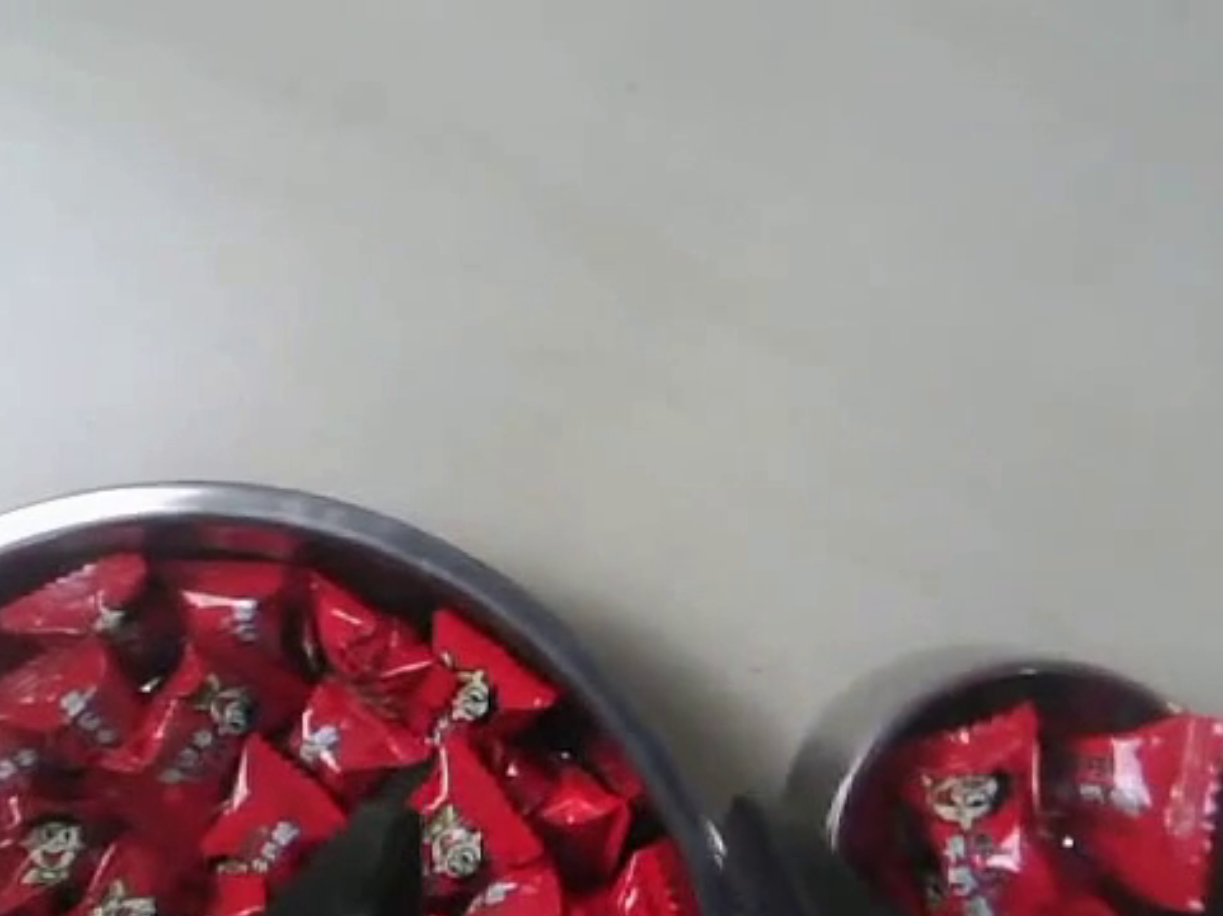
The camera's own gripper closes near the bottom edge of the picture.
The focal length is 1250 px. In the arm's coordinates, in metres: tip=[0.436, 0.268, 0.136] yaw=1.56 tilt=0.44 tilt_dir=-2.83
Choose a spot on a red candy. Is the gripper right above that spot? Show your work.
Red candy: at (1135, 790)
Where the gripper would land: (658, 765)
Offset right in the image ≈ 0.074 m
Offset up in the image ≈ 0.004 m
Image right, in the arm's axes = (cos(yaw), sin(yaw)) = (cos(1.56), sin(1.56)) = (0.011, 1.000)
Image up, in the arm's axes = (-sin(yaw), cos(yaw)) = (-1.000, 0.011)
Move = offset right × image right + offset up × image up = 0.074 × (0.011, 1.000) + 0.004 × (-1.000, 0.011) = (-0.003, 0.074) m
Target = tip + move = (0.436, 0.268) + (-0.003, 0.074) = (0.433, 0.342) m
Distance to move = √((-0.003)² + 0.074²) = 0.074 m
Lined up (within 0.02 m)? 0.074 ≥ 0.02, so no
